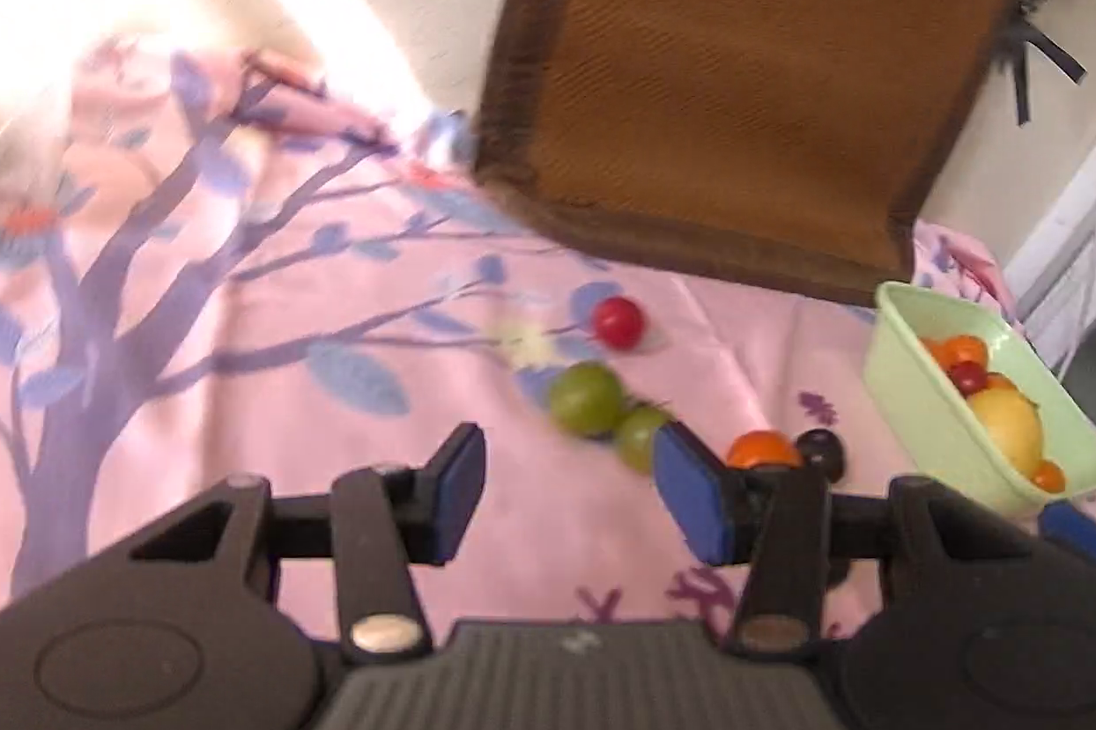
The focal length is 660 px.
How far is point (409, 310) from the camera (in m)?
0.271
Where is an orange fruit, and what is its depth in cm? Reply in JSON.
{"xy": [759, 447], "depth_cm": 25.1}
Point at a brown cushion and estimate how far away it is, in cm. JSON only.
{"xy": [750, 33], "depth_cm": 39.5}
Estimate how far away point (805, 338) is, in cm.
38.6
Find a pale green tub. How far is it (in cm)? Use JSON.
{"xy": [899, 358], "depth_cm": 34.1}
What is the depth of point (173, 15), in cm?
31.6
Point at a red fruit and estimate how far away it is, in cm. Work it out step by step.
Pixel: (618, 320)
Edges: (592, 312), (646, 334)
Apparent size = sqrt((646 - 592)**2 + (334 - 312)**2) = 58 px
Physical size ~ 2.7 cm
Distance from the camera = focal length * physical size / apparent size = 660 * 2.7 / 58 = 30.7 cm
